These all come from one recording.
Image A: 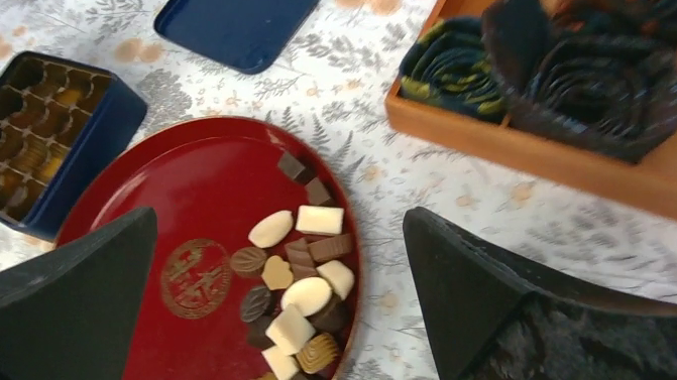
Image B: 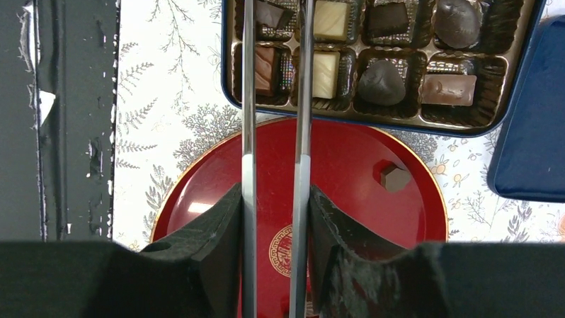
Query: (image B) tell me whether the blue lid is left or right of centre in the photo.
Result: right
